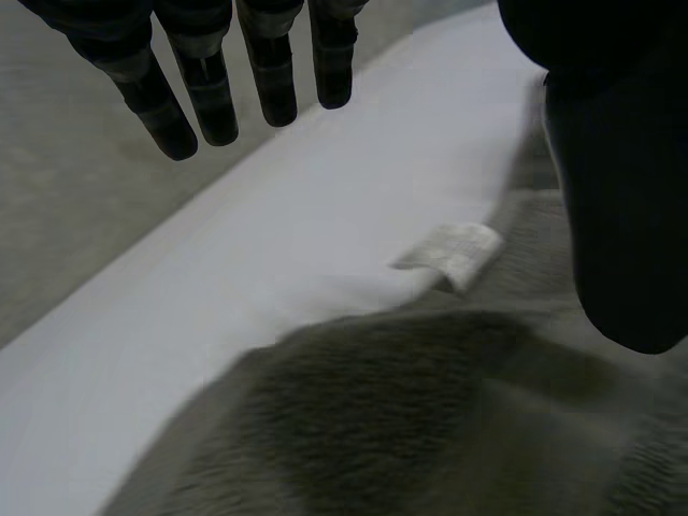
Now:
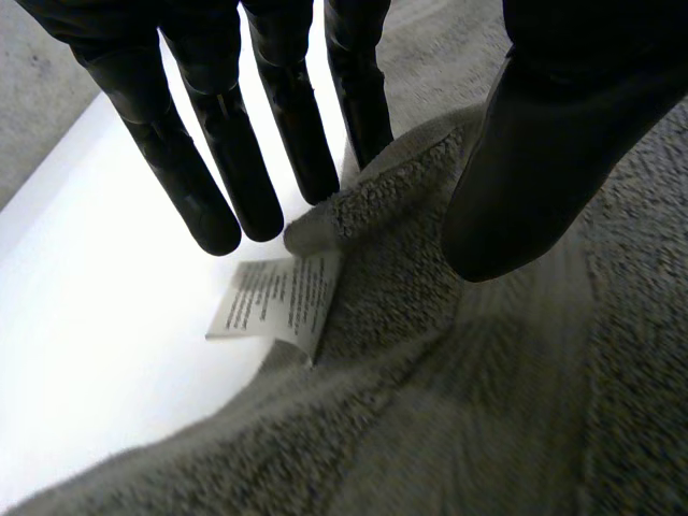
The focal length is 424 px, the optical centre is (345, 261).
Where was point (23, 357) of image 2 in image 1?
[196, 310]
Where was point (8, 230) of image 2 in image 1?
[186, 223]
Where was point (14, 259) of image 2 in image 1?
[191, 243]
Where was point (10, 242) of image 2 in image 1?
[187, 231]
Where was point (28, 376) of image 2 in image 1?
[200, 324]
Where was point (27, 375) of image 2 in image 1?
[199, 323]
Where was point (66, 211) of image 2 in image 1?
[239, 216]
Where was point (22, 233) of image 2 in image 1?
[198, 226]
